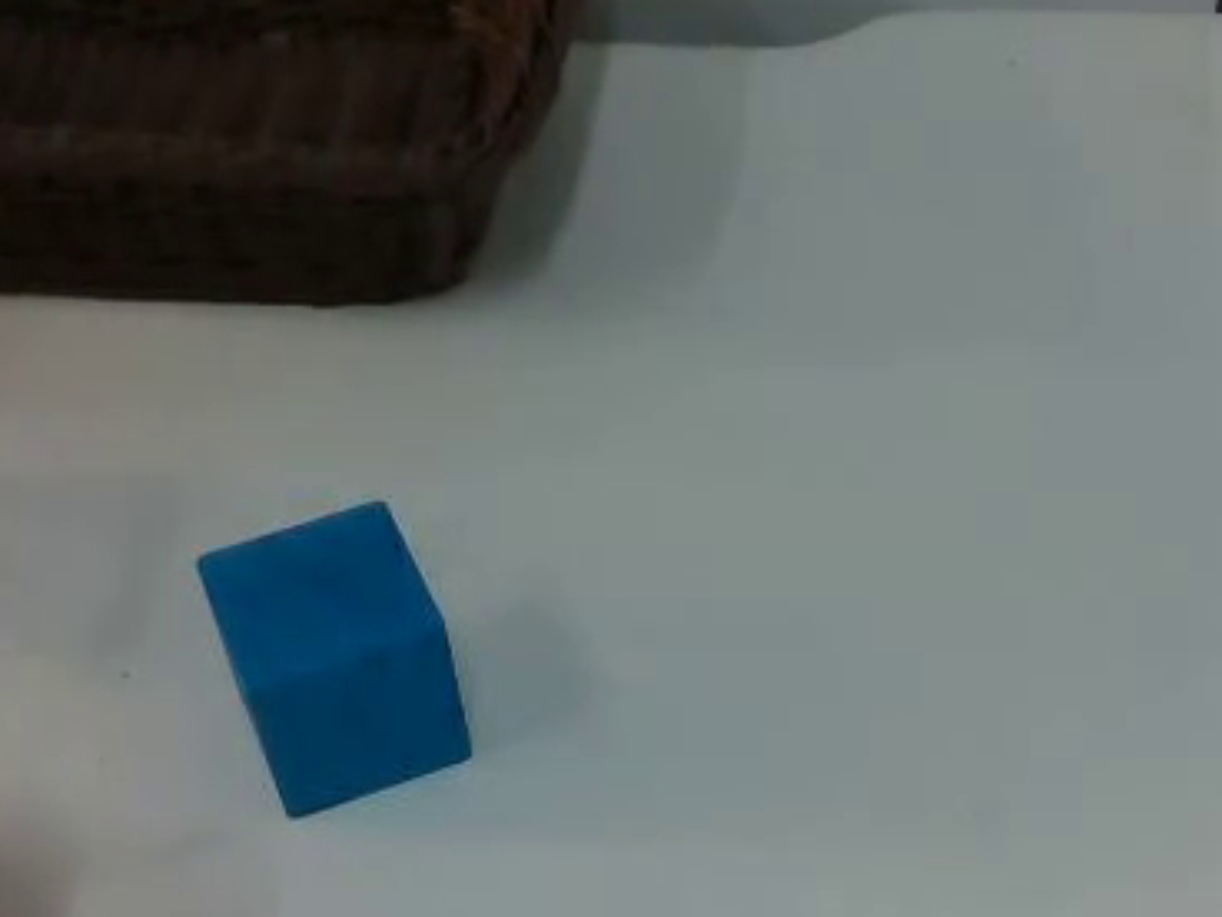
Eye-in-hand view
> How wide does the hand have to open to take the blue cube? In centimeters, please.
5.0
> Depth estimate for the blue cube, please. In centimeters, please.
47.8
